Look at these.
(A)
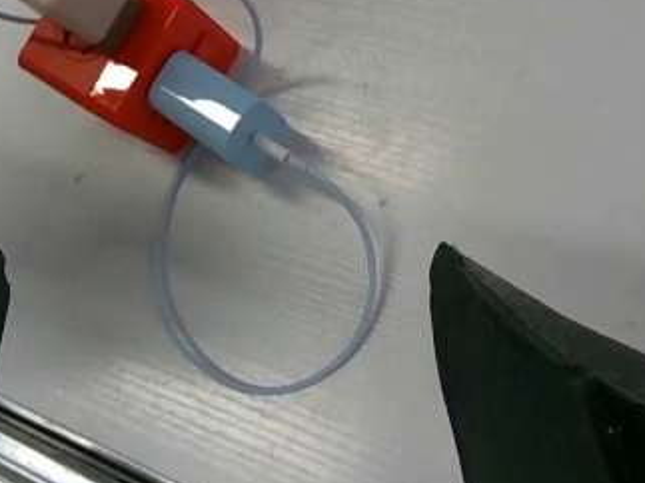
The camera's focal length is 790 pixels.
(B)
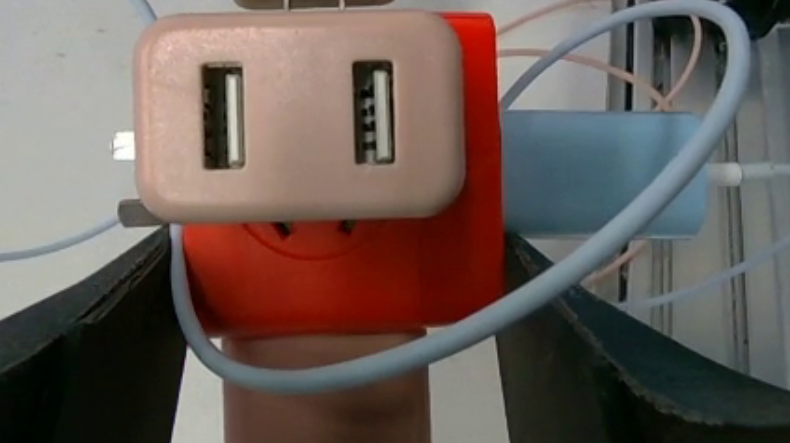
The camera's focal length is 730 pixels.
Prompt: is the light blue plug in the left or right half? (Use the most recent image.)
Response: right

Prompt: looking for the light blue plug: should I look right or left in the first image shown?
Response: left

